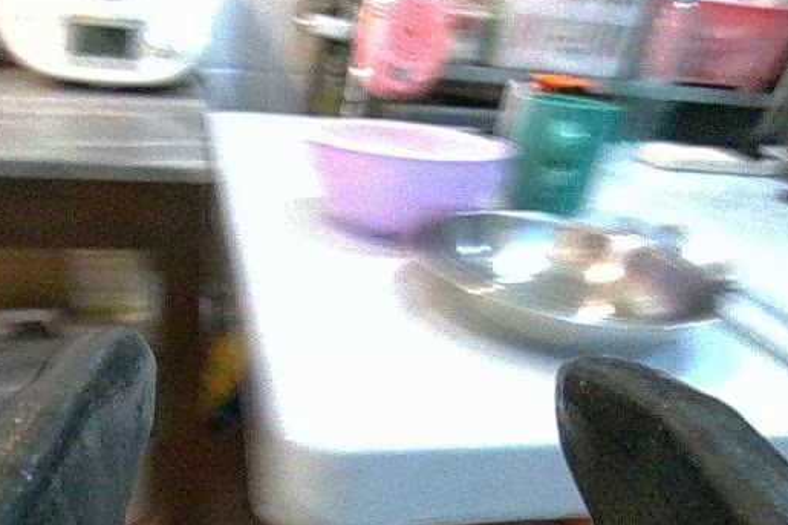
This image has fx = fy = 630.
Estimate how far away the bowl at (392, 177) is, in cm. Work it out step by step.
True span: about 12.3 cm
Endpoints: (315, 169), (496, 189)
Span in the image = sqrt((496 - 315)^2 + (189 - 169)^2) = 182 px
Depth = focal length * true span / span in the image = 630 * 12.3 / 182 = 42.6 cm
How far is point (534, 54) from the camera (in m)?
0.928
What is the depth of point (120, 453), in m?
0.084
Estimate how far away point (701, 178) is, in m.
0.779
